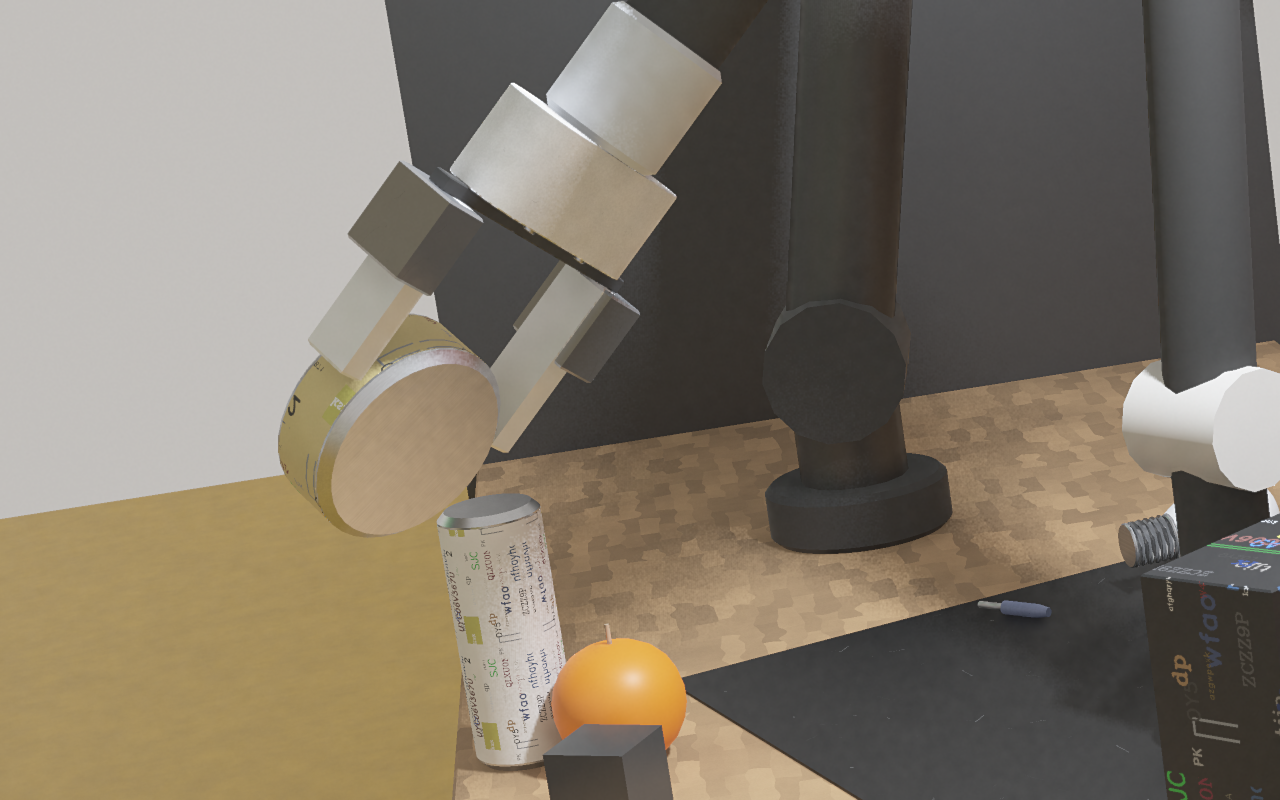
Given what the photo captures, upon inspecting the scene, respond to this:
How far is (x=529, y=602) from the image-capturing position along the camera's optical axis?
1.523 metres

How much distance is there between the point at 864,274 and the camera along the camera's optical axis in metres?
1.836

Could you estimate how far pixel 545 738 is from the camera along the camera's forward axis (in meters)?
1.536

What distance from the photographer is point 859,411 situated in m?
1.837

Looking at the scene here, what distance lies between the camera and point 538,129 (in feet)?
3.655

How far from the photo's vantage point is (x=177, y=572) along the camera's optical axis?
17.577ft

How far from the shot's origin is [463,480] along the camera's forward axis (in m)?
1.186

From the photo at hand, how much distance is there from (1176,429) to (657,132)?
354mm

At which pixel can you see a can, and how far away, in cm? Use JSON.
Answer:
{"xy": [391, 431], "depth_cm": 114.4}

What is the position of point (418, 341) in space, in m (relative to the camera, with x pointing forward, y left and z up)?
(1.144, 0.083, 0.022)

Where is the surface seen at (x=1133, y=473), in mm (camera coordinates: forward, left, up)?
(1934, -315, -47)

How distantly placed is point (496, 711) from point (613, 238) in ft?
1.419

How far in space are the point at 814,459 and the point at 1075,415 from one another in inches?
12.40

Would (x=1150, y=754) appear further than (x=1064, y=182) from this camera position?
No

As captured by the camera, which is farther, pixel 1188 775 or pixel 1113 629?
pixel 1113 629

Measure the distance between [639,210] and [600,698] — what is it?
393mm

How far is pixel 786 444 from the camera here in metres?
2.162

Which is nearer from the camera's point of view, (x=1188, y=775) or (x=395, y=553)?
(x=1188, y=775)
